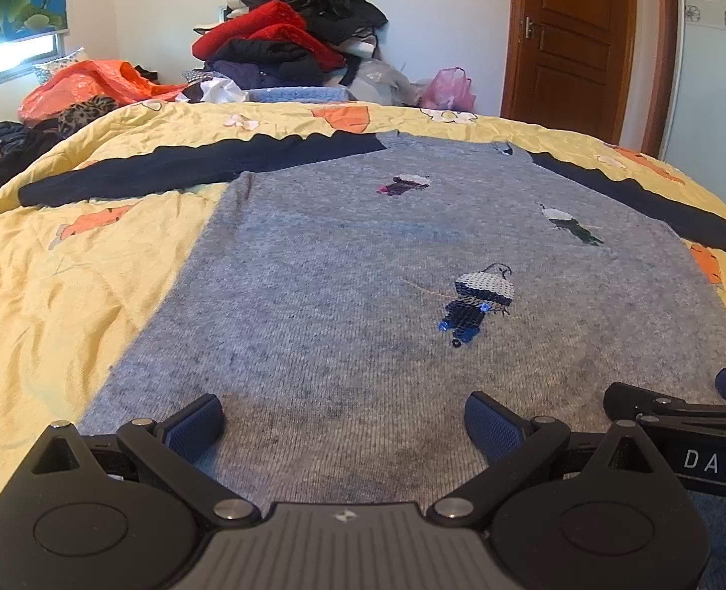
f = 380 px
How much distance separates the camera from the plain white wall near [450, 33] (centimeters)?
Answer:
179.4 cm.
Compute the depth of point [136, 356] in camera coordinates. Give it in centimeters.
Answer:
15.3 cm.
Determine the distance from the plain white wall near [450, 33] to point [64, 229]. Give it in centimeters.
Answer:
227.9 cm.
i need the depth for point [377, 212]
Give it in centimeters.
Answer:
27.6 cm.
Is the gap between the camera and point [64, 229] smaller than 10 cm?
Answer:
No.
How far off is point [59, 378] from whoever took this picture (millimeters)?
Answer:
139 mm.
